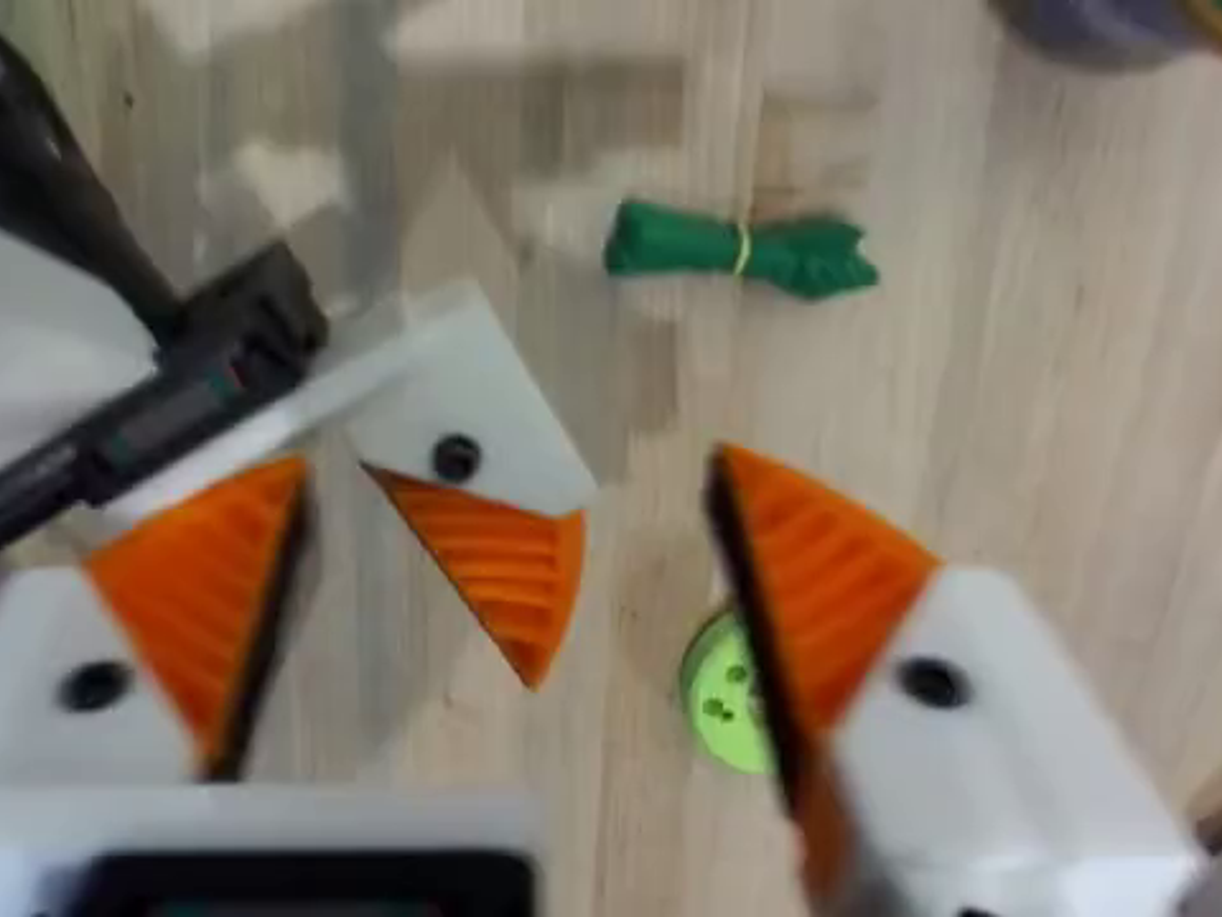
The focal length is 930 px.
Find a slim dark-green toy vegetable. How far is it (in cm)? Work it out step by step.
Pixel: (798, 255)
Edge pixels: (610, 240), (869, 262)
Size in pixels = √((869 − 610)² + (262 − 240)²) = 260 px
Actual size ≈ 9.7 cm
Distance = focal length × actual size / size in pixels = 930 × 9.7 / 260 = 34.7 cm
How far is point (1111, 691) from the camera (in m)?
0.46
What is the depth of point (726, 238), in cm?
34.9
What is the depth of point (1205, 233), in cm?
38.8
